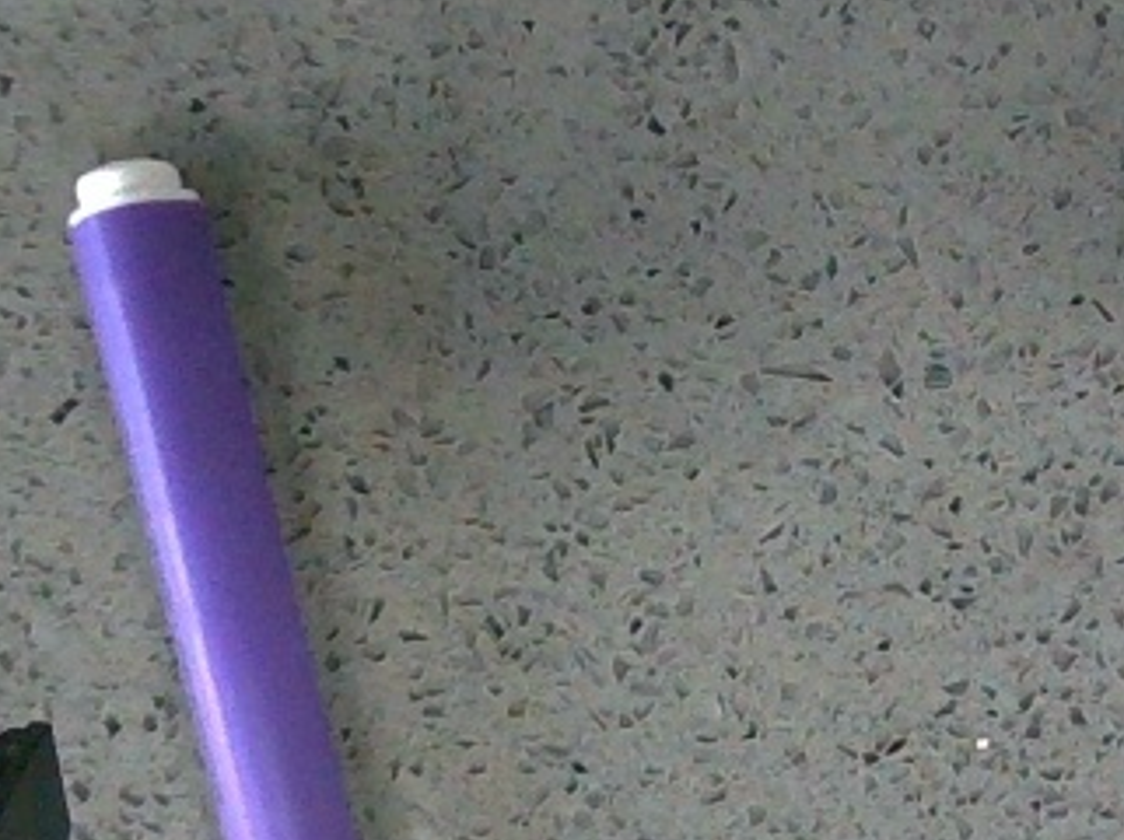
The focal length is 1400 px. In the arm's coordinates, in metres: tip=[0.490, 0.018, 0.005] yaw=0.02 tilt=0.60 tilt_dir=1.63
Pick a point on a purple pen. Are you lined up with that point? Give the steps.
Purple pen: pixel (141, 232)
Where the gripper would land if lowered straight down: (562, 705)
Offset right in the picture ≈ -0.050 m
Offset up in the picture ≈ 0.054 m
Picture right, in the arm's axes = (cos(yaw), sin(yaw)) = (cos(0.02), sin(0.02)) = (1.000, 0.020)
Picture up, in the arm's axes = (-sin(yaw), cos(yaw)) = (-0.020, 1.000)
Move = offset right × picture right + offset up × picture up = -0.050 × (1.000, 0.020) + 0.054 × (-0.020, 1.000) = (-0.051, 0.053) m
Goal = tip + move = (0.490, 0.018) + (-0.051, 0.053) = (0.439, 0.071) m
Length of the move = √((-0.051)² + 0.053²) = 0.074 m
Lined up (within 0.02 m)? 0.074 ≥ 0.02, so no
